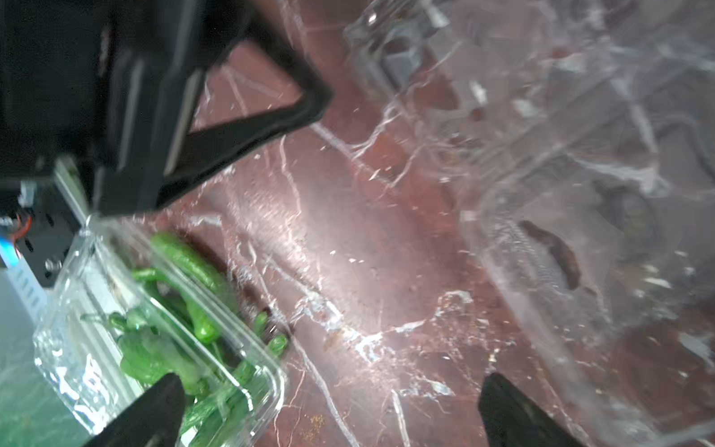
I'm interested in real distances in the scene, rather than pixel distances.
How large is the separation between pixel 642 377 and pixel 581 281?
61mm

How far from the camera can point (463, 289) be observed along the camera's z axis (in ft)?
0.685

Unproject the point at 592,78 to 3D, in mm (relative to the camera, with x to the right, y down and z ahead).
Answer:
(132, -77, 183)

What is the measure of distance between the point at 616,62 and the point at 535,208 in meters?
0.085

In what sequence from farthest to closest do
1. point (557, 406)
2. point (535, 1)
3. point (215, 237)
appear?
1. point (215, 237)
2. point (557, 406)
3. point (535, 1)

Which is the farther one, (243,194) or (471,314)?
(243,194)

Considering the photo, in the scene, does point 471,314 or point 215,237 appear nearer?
point 471,314

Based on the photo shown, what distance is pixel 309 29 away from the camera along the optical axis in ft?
0.686

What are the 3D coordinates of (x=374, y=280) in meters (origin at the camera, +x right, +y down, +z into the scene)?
(0.011, 0.038, 0.220)

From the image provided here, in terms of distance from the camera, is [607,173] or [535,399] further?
[535,399]

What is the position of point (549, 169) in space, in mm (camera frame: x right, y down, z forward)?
(114, -30, 192)

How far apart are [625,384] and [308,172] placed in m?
0.233

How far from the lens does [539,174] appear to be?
0.193 meters

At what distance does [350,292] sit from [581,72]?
18.9cm

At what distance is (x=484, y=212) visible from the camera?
0.660ft

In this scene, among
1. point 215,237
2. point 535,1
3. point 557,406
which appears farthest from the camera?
point 215,237

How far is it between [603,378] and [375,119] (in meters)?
0.205

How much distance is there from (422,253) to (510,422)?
0.129 metres

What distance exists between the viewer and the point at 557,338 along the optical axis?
0.201 metres

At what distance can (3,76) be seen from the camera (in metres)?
0.059

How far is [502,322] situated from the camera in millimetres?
207

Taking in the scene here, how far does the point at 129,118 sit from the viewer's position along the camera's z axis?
0.236 ft

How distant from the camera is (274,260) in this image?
0.765 ft
